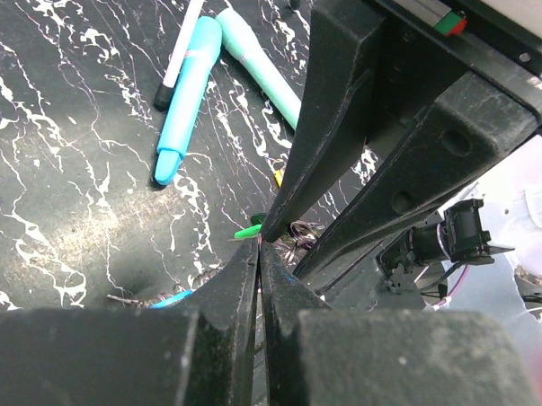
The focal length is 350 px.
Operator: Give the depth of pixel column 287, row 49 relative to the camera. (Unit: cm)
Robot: Its depth is about 58.0 centimetres.
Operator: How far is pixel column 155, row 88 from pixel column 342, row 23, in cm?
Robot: Best guess: 37.9 centimetres.
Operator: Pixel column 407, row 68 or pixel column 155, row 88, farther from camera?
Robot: Looks like pixel column 155, row 88.
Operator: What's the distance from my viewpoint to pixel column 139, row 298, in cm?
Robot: It's roughly 35.1 centimetres from the lens.
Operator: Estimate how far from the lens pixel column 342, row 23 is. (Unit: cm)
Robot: That's 10.0 centimetres.
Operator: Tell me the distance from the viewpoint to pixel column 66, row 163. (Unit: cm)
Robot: Looks like 35.2 centimetres.
